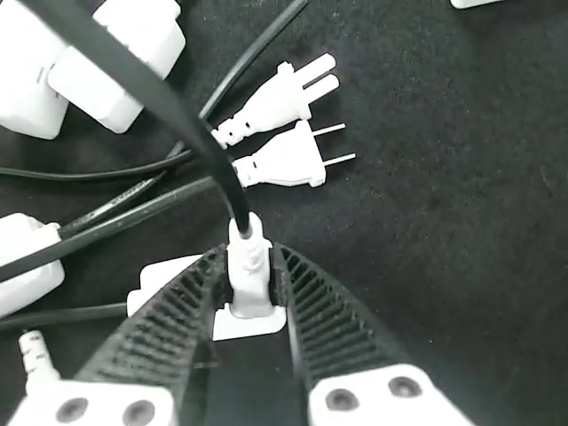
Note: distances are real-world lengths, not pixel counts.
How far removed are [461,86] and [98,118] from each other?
5.34 inches

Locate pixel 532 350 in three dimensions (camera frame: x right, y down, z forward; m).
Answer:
(0.089, 0.051, 0.142)

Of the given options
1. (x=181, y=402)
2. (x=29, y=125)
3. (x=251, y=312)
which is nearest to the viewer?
(x=181, y=402)

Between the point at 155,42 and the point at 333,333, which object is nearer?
the point at 333,333

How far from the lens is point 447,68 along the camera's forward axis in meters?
0.155

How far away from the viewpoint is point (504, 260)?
5.75 inches

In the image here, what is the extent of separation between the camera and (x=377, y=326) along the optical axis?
0.305 feet

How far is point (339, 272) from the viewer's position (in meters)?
0.149

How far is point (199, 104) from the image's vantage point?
0.160 metres

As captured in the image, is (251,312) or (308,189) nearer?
(251,312)

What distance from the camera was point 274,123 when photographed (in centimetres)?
14.8

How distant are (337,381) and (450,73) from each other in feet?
0.415

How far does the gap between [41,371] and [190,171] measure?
0.290 feet

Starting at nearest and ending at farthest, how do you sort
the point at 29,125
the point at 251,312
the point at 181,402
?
the point at 181,402 < the point at 251,312 < the point at 29,125

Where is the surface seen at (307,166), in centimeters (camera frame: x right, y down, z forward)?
(1.0, -1.4, 14.3)

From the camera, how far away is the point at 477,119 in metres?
0.152

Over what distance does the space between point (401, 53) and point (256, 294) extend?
10.7 cm

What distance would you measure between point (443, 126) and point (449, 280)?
5.7 centimetres

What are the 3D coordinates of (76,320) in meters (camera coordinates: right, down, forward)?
(-0.077, 0.043, 0.154)

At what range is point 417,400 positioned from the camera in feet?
0.244

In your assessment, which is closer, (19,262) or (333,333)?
(333,333)

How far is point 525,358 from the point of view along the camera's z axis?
142 mm

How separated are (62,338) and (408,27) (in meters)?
0.179
